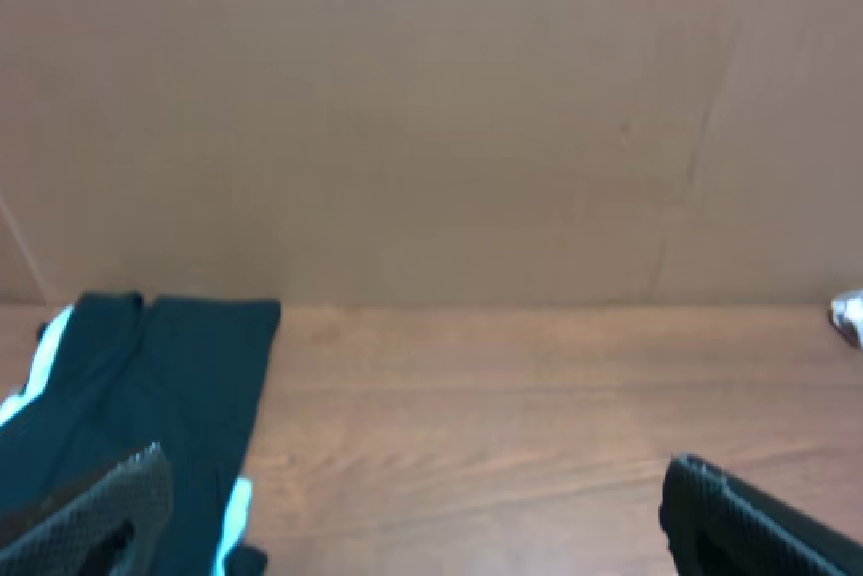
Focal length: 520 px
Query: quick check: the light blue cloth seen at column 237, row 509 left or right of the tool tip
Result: left
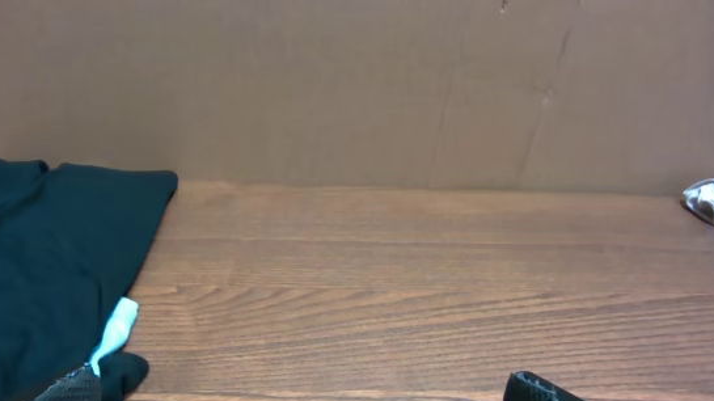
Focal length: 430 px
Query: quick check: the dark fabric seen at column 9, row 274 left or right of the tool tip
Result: left
